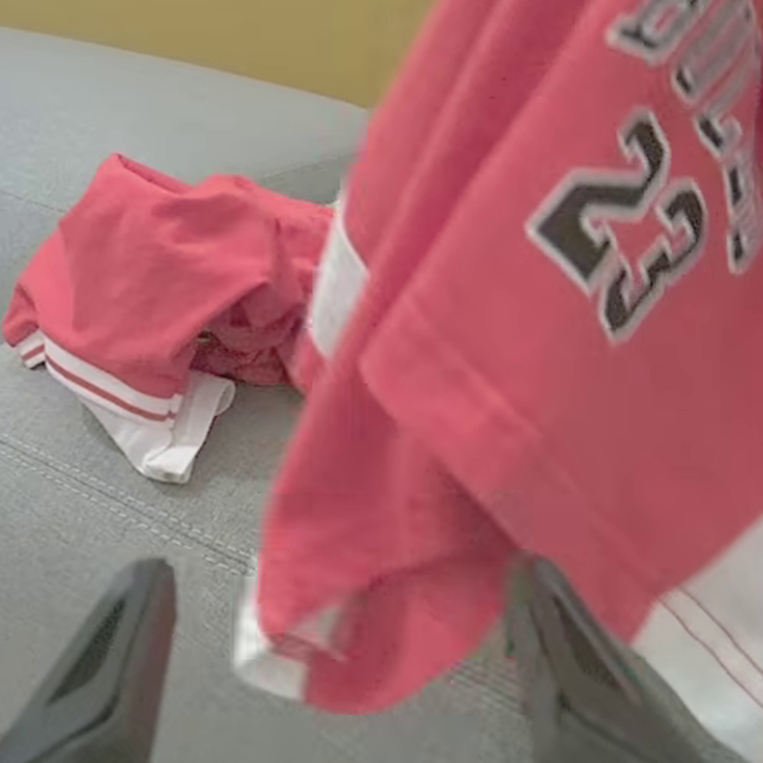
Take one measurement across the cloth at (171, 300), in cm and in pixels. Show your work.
Actual size ≈ 13.2 cm
Endpoints: (91, 409), (257, 186)
Size in the image = √((257 - 91)² + (409 - 186)²) = 278 px
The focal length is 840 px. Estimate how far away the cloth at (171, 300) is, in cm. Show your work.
Depth = focal length · actual size / size in the image = 840 · 13.2 / 278 = 39.9 cm
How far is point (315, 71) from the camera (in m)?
1.174
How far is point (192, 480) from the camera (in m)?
0.409
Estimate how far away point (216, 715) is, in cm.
38.9
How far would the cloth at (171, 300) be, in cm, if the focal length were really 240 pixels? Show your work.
Depth = focal length · actual size / size in the image = 240 · 13.2 / 278 = 11.4 cm
